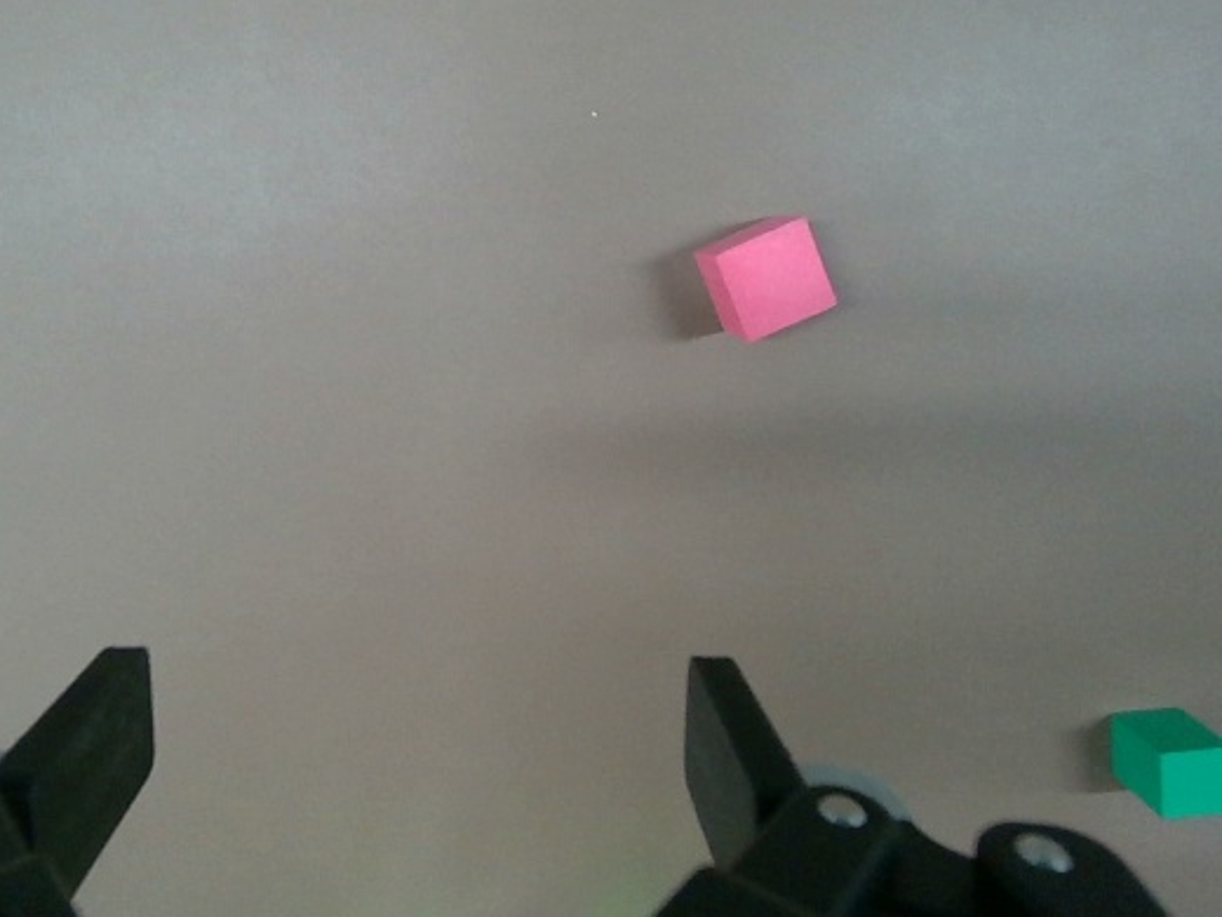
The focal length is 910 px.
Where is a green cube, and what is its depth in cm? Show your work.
Pixel: (1171, 762)
Endpoints: (1163, 708), (1163, 817)
Apparent size = 817 - 708 = 109 px
Actual size ≈ 7.3 cm
Depth = focal length · actual size / apparent size = 910 · 7.3 / 109 = 60.9 cm
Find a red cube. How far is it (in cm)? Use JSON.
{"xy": [767, 278], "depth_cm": 55.7}
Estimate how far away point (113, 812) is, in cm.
13.6
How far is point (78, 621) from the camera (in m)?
0.669
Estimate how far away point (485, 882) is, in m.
0.694
